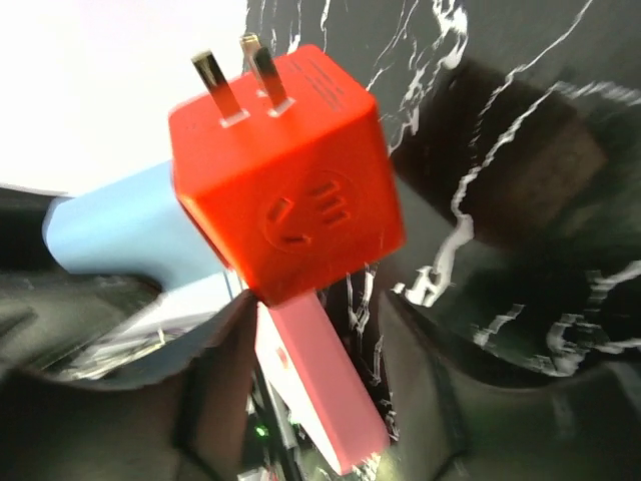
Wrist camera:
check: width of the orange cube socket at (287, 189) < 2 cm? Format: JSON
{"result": false}

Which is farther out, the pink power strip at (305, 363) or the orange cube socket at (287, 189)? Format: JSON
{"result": "pink power strip"}

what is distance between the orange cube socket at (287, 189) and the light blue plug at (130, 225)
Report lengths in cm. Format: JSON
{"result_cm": 5.0}

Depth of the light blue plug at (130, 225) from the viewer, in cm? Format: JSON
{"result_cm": 11.7}

